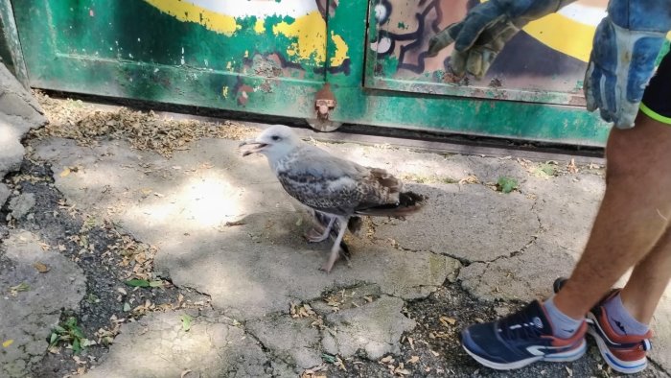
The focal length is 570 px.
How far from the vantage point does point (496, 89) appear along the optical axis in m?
3.77

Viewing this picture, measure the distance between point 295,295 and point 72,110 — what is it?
239 cm

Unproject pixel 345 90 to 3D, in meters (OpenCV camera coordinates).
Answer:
(0.07, -0.67, 3.88)

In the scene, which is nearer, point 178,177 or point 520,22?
point 520,22

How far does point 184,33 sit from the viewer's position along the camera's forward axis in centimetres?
382

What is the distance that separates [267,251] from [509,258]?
1233mm

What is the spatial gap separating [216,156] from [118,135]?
26.9 inches

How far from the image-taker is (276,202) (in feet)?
10.6

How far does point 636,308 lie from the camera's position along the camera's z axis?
2.30m

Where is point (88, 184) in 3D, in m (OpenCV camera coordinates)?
(-1.39, -0.02, 3.22)

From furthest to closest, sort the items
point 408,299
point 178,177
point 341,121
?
point 341,121 > point 178,177 > point 408,299

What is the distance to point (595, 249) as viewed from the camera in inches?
79.0

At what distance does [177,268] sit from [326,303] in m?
0.72

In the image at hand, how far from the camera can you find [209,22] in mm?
3760

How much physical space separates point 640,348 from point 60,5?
3898 millimetres

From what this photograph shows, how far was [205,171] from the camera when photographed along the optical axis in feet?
11.4

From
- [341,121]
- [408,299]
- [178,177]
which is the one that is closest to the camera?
[408,299]

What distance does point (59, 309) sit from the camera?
2375 mm

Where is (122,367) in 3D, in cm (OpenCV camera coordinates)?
(-81, 68, 218)

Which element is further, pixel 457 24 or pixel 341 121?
pixel 341 121

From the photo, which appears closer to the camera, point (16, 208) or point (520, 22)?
point (520, 22)

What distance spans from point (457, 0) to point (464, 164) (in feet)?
3.43

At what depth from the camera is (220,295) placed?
256 cm
